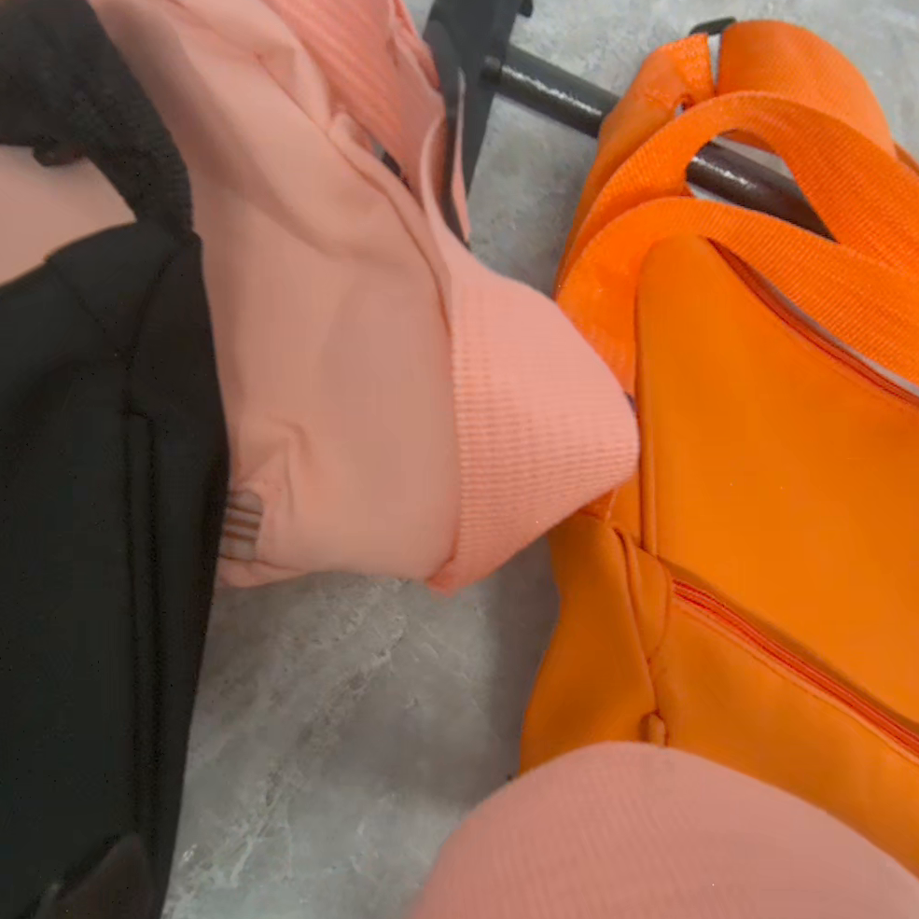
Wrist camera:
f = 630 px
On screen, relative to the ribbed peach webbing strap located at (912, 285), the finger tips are lower.
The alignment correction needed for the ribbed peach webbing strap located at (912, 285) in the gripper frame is 132mm right and 60mm up.
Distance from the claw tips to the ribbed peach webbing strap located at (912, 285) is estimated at 190mm.
